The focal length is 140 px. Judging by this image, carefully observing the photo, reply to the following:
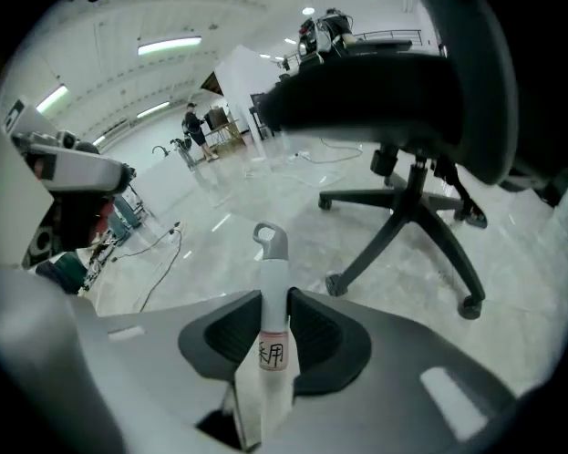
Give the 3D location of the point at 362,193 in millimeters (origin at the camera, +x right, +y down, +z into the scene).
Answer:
(269, -113, 430)

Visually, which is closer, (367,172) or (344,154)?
(367,172)

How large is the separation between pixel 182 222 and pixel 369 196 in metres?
1.282

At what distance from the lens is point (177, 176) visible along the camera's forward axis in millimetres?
1483

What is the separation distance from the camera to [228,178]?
57.85 inches

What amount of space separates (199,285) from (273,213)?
0.487 metres

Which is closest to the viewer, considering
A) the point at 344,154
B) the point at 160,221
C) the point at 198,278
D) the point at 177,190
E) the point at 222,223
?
the point at 198,278

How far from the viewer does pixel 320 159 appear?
108.7cm

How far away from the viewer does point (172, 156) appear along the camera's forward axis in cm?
135.8

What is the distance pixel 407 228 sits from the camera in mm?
430

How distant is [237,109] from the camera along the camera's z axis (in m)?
3.340

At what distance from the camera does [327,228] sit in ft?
1.783

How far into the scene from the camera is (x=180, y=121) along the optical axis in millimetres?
3847

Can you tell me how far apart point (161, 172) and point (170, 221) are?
748 millimetres

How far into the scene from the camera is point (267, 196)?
866 millimetres

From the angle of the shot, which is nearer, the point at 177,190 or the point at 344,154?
the point at 344,154

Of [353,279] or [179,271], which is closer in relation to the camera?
[353,279]

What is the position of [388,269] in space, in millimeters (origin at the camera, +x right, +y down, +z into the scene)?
(325, 133, 362)

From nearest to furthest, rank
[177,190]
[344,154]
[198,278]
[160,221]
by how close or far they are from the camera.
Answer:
1. [198,278]
2. [344,154]
3. [160,221]
4. [177,190]

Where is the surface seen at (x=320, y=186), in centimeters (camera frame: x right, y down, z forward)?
(21.5, -23.8, 77.9)

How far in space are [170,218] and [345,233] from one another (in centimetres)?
158.7

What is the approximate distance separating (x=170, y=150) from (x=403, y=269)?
267.64 inches

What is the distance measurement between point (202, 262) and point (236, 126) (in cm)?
480.9
